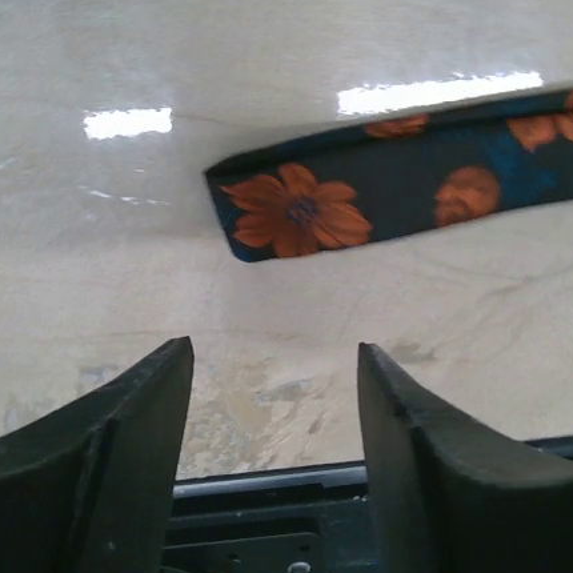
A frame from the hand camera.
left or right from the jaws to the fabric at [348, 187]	right
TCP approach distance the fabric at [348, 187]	0.047 metres
